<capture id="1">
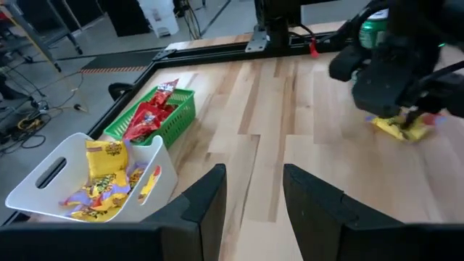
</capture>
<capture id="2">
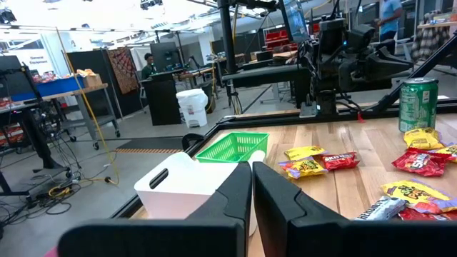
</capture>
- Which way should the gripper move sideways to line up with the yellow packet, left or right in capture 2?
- Right
